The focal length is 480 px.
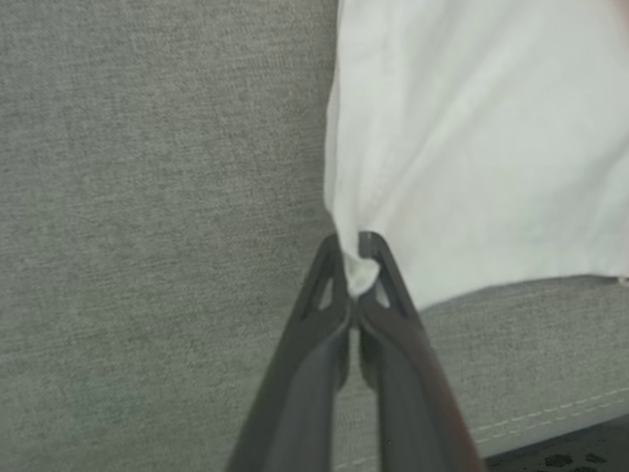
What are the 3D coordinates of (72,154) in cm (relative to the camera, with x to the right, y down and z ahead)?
(-6.5, -2.2, 12.8)

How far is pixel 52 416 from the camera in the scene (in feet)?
0.429

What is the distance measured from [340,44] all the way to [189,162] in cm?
5.6

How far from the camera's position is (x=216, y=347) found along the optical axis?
13.7 centimetres

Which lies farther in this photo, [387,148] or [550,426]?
[550,426]

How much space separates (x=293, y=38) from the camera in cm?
13.7

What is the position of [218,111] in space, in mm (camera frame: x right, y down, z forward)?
(-27, -35, 134)

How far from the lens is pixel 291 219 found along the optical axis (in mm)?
138

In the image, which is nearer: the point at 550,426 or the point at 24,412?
the point at 24,412

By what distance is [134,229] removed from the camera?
0.430ft

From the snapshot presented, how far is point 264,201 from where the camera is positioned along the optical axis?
13.6 centimetres

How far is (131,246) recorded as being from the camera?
0.131 m

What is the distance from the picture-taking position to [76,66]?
0.421 ft

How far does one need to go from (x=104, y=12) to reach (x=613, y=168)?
0.535 ft

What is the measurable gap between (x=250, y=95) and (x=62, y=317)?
0.262 feet

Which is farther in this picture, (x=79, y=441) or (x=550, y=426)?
(x=550, y=426)

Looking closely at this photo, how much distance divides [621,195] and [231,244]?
0.422ft

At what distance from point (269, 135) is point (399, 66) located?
4.5 cm

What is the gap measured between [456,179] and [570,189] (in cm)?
4.1

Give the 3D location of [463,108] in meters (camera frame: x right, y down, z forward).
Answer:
(0.046, -0.039, 0.141)

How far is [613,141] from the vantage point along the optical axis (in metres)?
0.148
